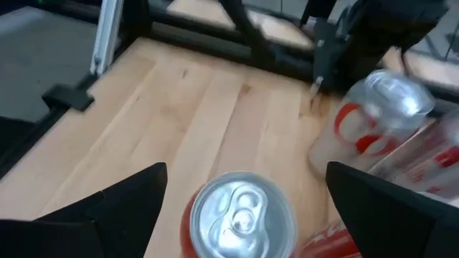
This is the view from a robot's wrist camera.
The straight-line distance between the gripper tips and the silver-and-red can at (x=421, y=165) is 20.4 centimeters.
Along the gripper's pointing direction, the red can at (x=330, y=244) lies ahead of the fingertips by 3.2 centimeters.
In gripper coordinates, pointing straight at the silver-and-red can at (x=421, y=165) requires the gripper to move down.
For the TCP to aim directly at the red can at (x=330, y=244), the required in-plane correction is 6.4 centimeters to the right and 8.0 centimeters down.
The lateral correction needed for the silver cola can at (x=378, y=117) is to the right.
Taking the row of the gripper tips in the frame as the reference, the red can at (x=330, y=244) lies below it.
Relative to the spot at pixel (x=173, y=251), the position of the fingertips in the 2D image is higher.
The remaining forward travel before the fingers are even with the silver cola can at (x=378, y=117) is 8.5 centimeters.
